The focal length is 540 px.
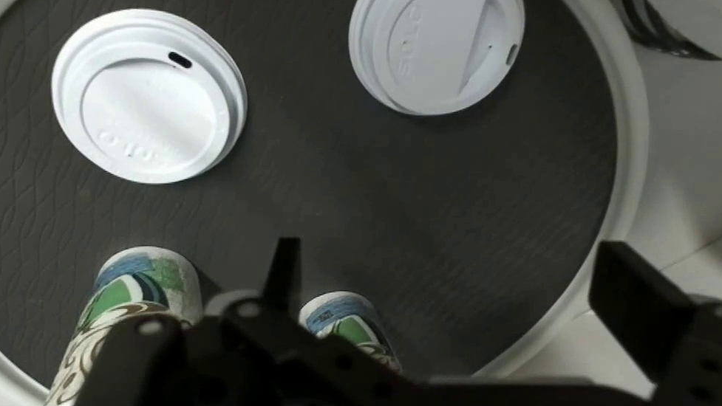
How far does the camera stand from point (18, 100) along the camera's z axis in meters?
0.260

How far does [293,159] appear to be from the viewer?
31.3 cm

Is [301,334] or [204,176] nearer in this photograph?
[301,334]

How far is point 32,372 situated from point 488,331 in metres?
0.338

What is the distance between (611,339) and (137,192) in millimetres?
403

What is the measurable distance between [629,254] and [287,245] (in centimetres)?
9.2

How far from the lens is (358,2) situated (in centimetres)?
26.5

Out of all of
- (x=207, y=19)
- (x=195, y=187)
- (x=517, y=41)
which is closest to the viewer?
(x=207, y=19)

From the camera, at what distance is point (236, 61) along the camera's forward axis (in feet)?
0.890

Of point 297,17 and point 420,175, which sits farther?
point 420,175

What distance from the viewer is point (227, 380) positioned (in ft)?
0.373

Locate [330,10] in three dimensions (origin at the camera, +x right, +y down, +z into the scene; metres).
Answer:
(-0.015, -0.095, 0.266)

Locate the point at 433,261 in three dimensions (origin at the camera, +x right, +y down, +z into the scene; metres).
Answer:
(0.051, 0.042, 0.385)

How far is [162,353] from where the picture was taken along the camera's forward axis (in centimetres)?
9.9

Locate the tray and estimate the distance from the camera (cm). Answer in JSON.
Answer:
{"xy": [318, 178], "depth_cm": 32.5}

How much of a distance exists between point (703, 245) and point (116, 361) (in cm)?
50.5

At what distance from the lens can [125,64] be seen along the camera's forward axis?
0.244 meters

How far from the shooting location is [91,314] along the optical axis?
280 millimetres
